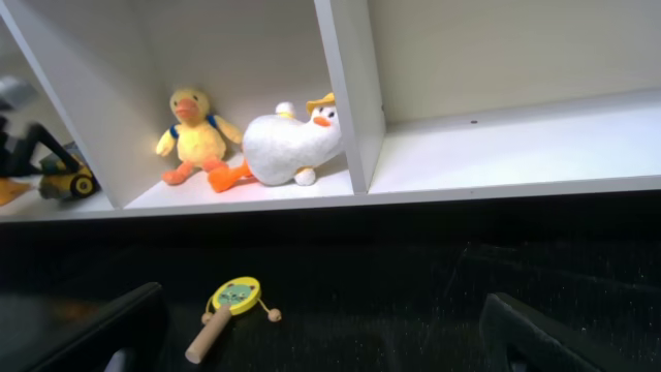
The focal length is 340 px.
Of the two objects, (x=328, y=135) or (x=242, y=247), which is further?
(x=242, y=247)

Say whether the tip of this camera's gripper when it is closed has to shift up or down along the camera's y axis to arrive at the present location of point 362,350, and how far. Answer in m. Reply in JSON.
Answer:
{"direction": "down", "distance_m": 0.099}

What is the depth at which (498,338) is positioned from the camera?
0.295ft

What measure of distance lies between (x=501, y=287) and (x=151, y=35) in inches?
20.67

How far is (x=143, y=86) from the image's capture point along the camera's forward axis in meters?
0.459

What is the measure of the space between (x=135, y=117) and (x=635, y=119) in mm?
578

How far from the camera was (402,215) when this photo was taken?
0.416 metres

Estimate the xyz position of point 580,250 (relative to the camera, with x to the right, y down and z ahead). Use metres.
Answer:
(0.230, 0.056, 0.306)

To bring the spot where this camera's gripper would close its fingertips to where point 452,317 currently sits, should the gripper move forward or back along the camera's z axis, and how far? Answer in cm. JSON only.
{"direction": "forward", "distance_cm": 17.8}

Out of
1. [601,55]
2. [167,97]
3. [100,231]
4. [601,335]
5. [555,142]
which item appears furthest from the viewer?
[100,231]

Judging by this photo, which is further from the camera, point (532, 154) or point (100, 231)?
point (100, 231)

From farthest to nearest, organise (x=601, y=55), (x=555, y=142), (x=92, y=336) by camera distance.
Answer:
(x=601, y=55) > (x=555, y=142) > (x=92, y=336)

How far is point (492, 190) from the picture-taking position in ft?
0.953

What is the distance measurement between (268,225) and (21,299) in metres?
0.346

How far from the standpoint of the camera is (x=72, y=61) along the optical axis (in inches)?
14.69

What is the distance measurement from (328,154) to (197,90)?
233mm

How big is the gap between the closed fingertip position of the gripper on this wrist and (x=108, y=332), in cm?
5.5

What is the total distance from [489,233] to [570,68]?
23.4 cm

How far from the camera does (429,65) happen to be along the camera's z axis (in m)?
0.434

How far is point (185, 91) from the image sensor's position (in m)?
0.446

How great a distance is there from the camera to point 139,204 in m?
0.415

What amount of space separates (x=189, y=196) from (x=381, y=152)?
0.761ft

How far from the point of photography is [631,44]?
0.383 metres

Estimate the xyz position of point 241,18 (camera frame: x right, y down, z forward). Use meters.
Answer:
(-0.112, -0.219, 0.431)

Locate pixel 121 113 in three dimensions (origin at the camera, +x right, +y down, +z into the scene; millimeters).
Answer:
(-262, -96, 425)

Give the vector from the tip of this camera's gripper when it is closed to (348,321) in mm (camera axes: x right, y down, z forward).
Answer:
(17, 86, 198)

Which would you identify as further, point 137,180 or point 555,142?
point 137,180
